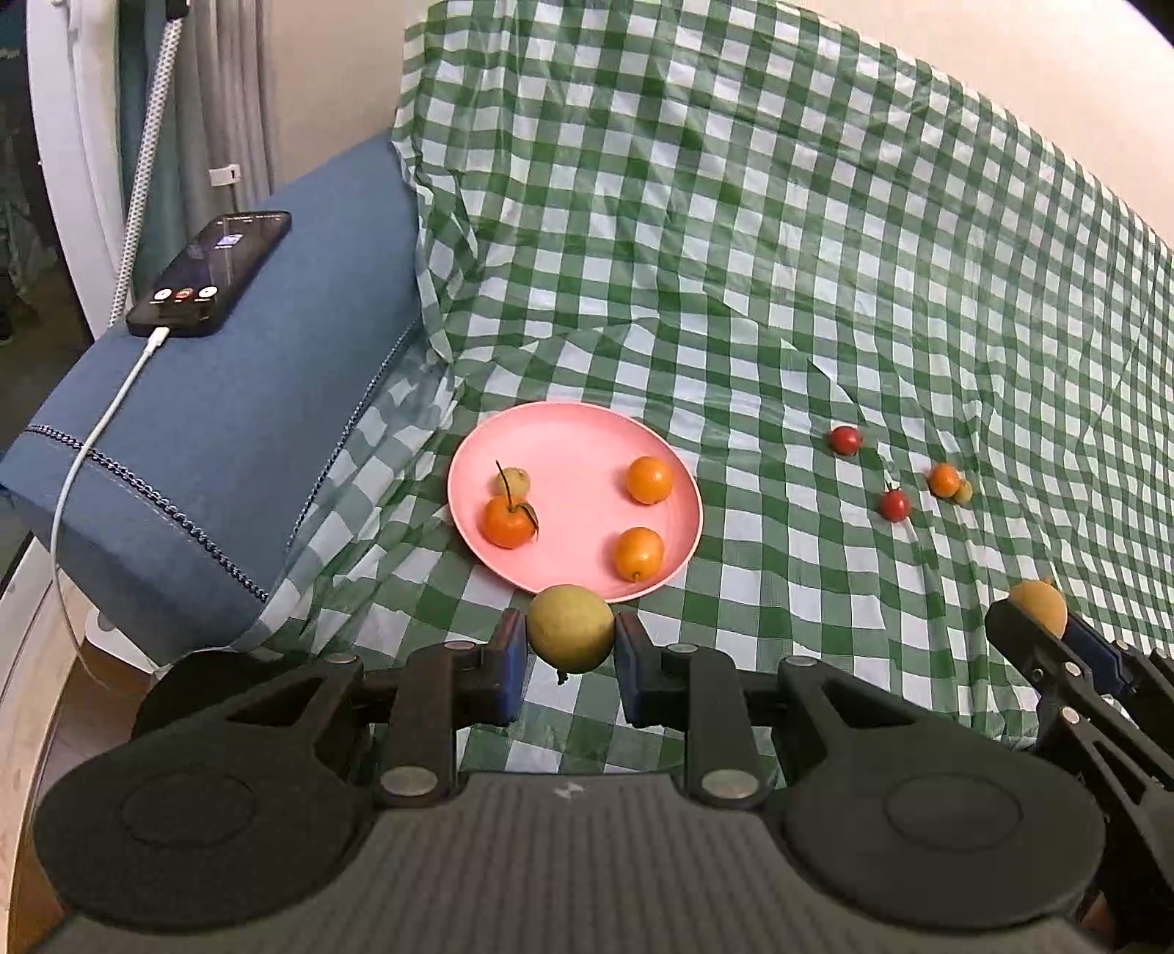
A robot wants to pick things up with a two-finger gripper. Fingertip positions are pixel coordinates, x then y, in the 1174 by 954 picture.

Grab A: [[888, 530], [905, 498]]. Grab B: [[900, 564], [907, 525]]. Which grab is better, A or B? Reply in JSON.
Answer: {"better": "A", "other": "misses"}

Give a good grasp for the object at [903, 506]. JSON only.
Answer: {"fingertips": [[867, 489], [914, 534]]}

